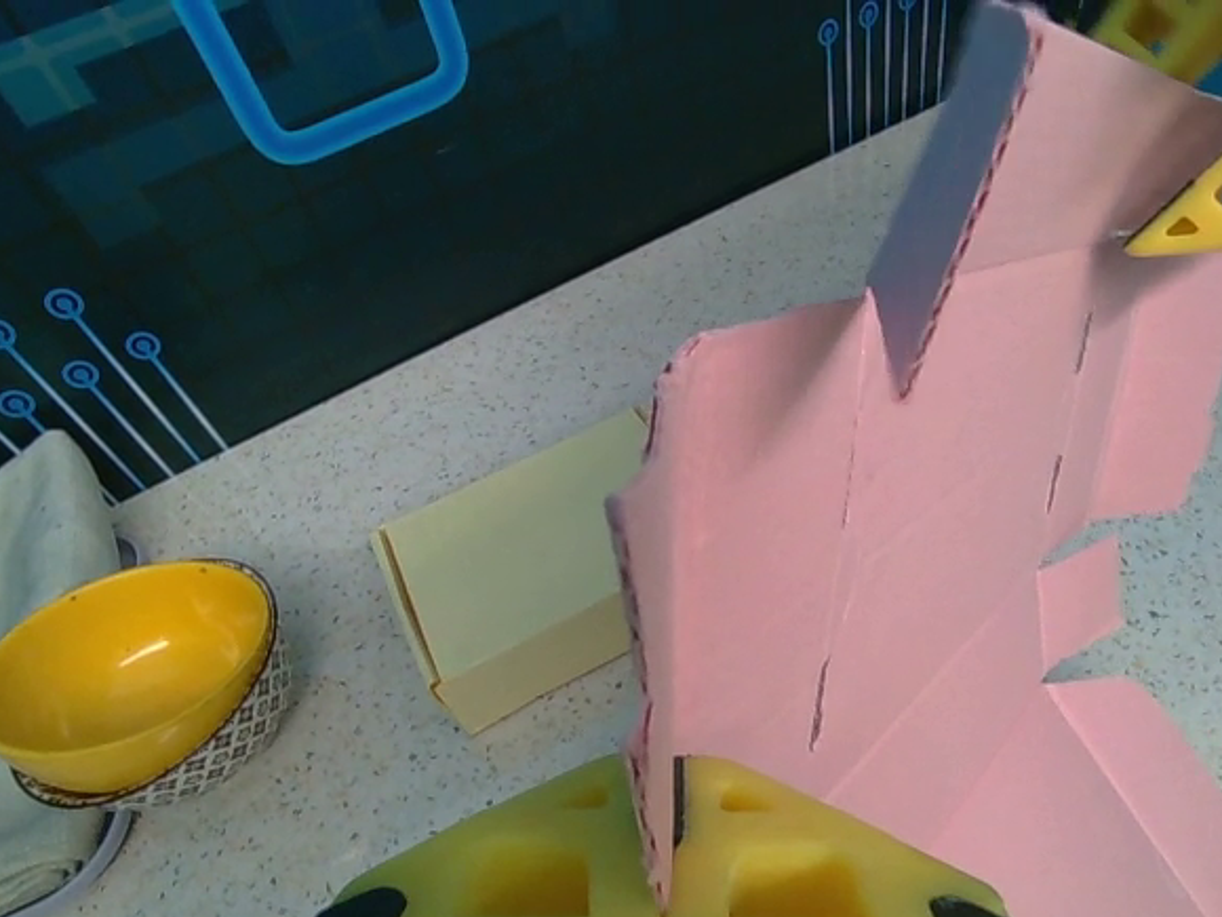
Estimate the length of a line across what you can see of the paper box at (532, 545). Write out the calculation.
Actual size ≈ 10.9 cm
Edges: (499, 473), (591, 670)
Apparent size = √((591 − 499)² + (670 − 473)²) = 217 px
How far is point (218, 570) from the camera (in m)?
0.377
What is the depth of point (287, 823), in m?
0.357
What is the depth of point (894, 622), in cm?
17.4
